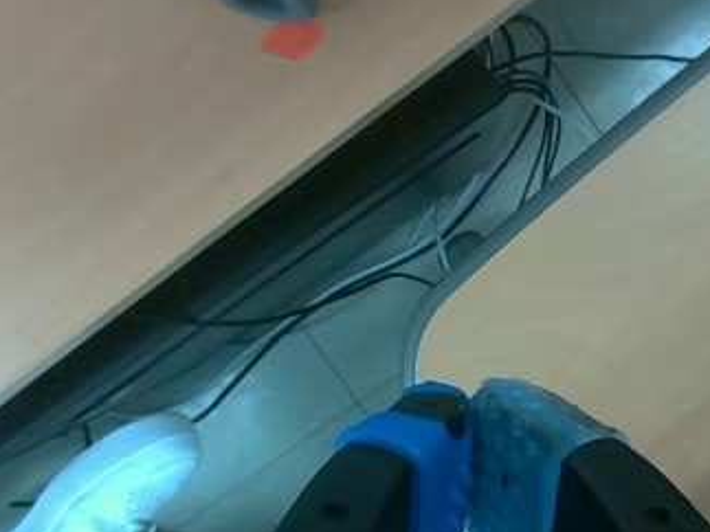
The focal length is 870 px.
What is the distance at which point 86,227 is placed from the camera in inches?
17.23

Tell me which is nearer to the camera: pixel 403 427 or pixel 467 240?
pixel 403 427

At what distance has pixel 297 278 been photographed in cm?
70.7

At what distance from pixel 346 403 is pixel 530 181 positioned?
0.394m

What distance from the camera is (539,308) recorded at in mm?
387

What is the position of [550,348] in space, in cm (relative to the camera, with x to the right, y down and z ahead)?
(8.9, 3.8, 38.7)

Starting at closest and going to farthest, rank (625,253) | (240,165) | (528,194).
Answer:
(625,253), (240,165), (528,194)

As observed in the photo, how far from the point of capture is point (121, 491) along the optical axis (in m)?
0.681

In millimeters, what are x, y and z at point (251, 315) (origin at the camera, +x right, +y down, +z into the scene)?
(-84, 42, 714)

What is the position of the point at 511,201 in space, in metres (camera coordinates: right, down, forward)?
(0.197, -0.080, 1.104)

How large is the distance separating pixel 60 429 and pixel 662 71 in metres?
0.832

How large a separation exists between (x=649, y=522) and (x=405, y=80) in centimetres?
34.3

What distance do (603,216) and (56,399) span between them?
43.5cm

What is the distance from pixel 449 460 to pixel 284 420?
1111 millimetres

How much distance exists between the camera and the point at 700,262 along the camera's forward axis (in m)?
0.377

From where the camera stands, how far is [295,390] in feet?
3.926

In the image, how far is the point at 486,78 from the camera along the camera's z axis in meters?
0.574

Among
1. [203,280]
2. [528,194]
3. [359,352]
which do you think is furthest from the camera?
[359,352]

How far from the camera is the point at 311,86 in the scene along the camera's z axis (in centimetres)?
41.8

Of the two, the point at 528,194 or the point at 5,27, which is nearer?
the point at 5,27

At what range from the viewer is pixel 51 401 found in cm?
63.9

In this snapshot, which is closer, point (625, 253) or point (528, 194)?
point (625, 253)

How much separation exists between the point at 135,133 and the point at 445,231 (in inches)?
28.58
